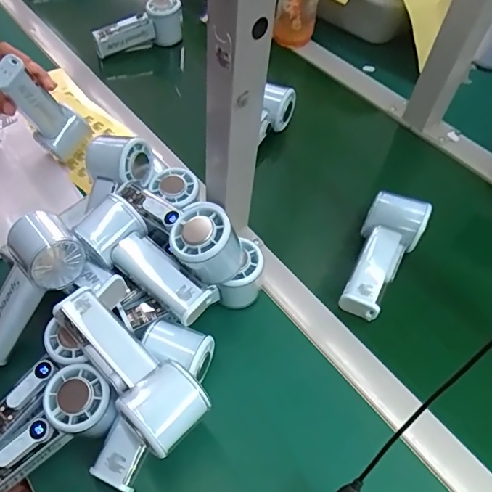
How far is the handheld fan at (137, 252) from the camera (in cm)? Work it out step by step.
Edge pixels: (89, 212), (198, 317)
Real size: about 14.3 cm
Size in the image = sqrt((198 - 89)^2 + (317 - 212)^2) = 151 px
Focal length: about 450 px
Depth = focal length * real size / size in the image = 450 * 14.3 / 151 = 42.6 cm
